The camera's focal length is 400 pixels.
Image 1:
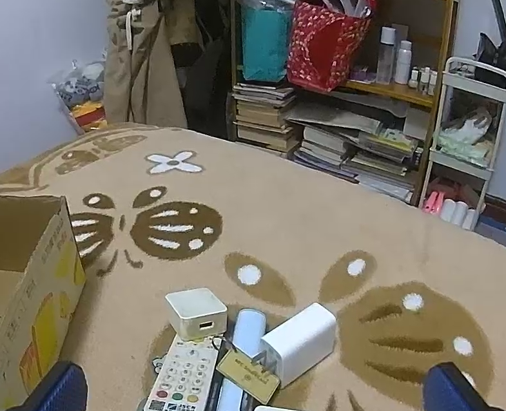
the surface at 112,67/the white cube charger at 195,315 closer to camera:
white cube charger at 195,315
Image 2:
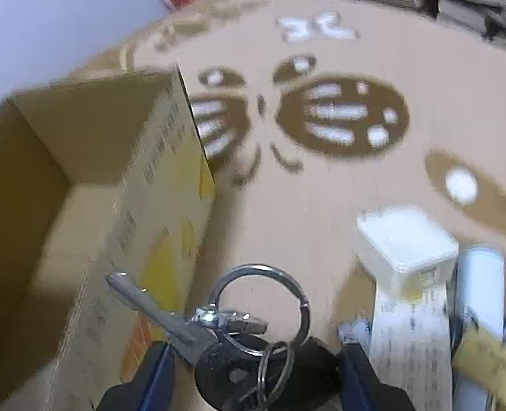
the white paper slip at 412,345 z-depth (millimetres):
171
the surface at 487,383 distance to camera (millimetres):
152
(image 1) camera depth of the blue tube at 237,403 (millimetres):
271
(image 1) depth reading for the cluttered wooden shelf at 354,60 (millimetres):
1070
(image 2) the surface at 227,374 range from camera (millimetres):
104
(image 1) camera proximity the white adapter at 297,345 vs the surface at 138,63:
white adapter at 297,345
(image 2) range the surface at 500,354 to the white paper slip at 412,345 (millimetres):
50
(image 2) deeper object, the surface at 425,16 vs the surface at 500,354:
surface at 425,16
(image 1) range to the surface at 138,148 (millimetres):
685
